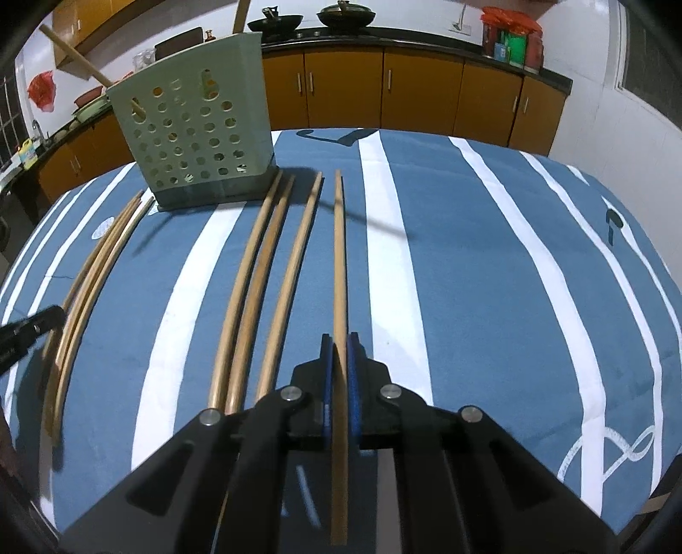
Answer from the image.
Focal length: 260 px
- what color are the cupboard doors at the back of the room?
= the cupboard doors are brown.
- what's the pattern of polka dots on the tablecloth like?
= it has stripes, not polka dots.
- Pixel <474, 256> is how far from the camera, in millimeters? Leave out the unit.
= 173
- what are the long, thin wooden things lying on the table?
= they look like chopsticks.
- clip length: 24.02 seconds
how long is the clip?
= the clip is 24.02 seconds long.
